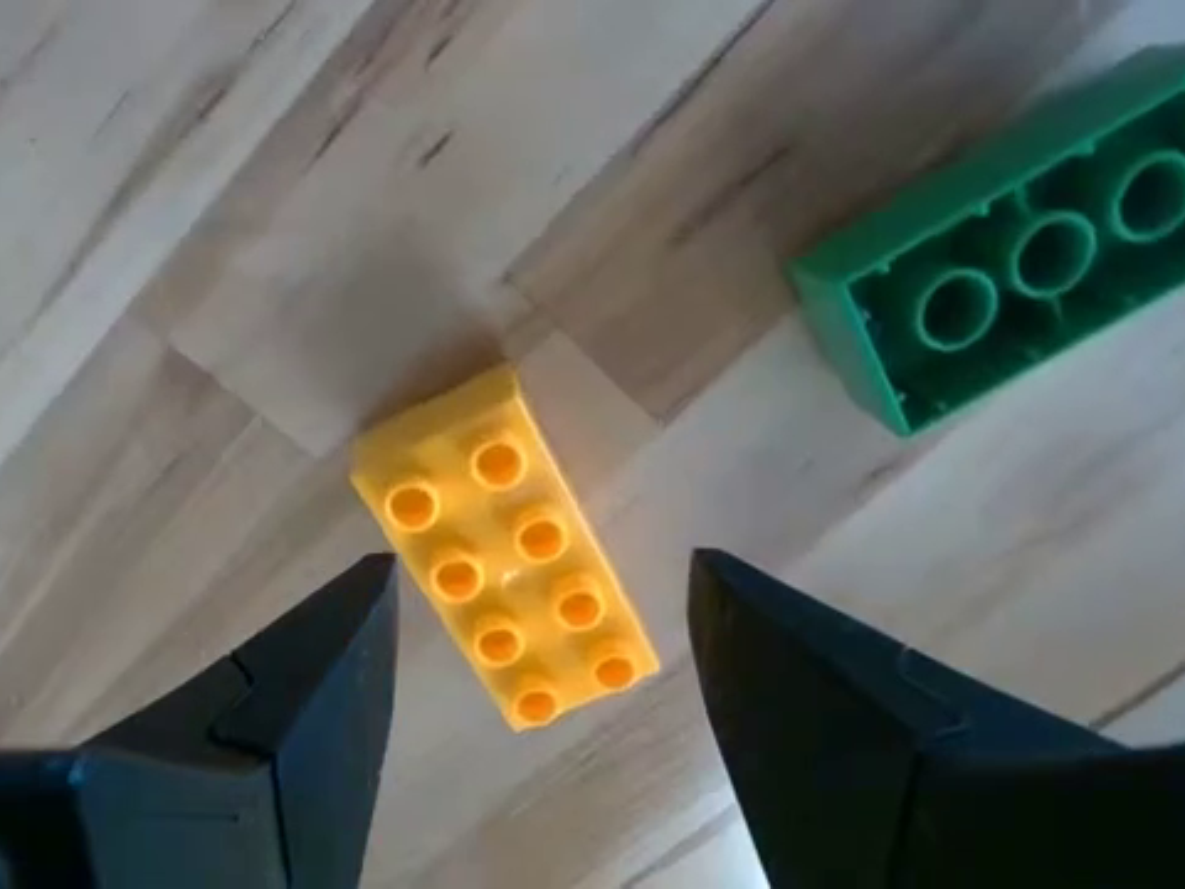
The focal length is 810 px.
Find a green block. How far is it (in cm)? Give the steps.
Location: (1030, 235)
Opposite edges: (1001, 133), (1108, 325)
Size in pixels = √((1108 - 1001)² + (325 - 133)²) = 220 px
Actual size ≈ 3.6 cm
Distance = focal length × actual size / size in pixels = 810 × 3.6 / 220 = 13.3 cm
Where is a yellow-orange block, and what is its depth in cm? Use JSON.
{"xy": [507, 549], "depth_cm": 14.3}
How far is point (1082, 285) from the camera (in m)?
0.131
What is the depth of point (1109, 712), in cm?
19.3
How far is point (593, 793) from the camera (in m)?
0.194
